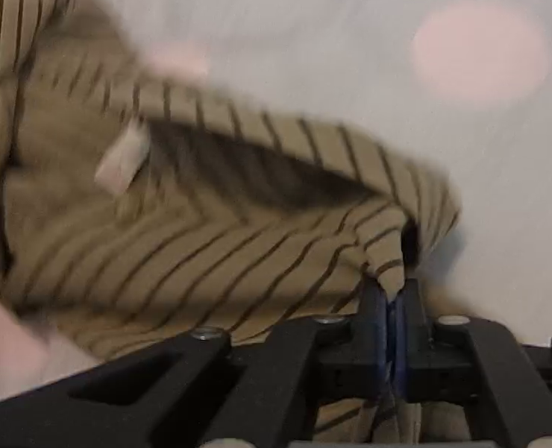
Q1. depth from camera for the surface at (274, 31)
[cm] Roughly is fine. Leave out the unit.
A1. 33

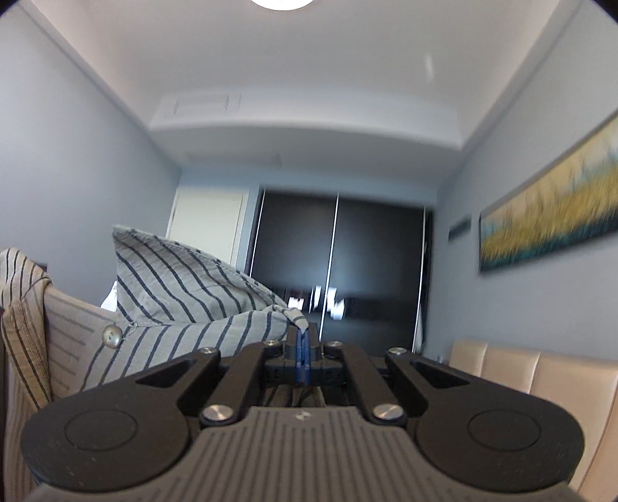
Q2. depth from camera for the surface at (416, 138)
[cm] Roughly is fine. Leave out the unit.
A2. 195

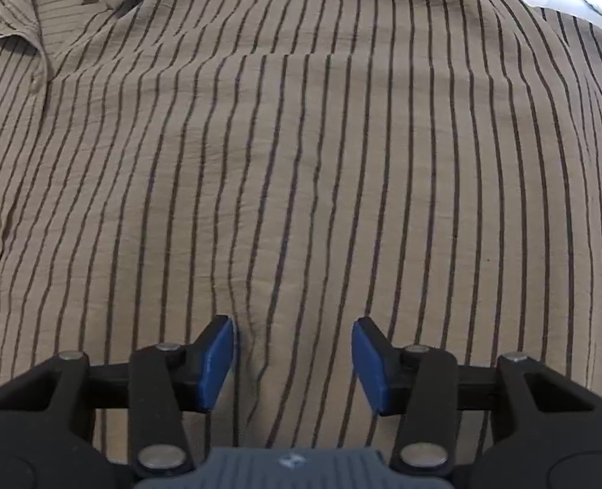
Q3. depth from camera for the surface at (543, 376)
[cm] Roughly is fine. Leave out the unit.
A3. 8

